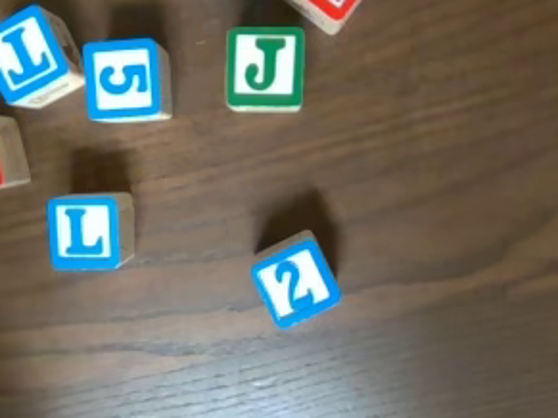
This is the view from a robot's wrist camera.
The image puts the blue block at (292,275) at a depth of 25.8 cm.
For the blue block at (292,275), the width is 3.0 cm.
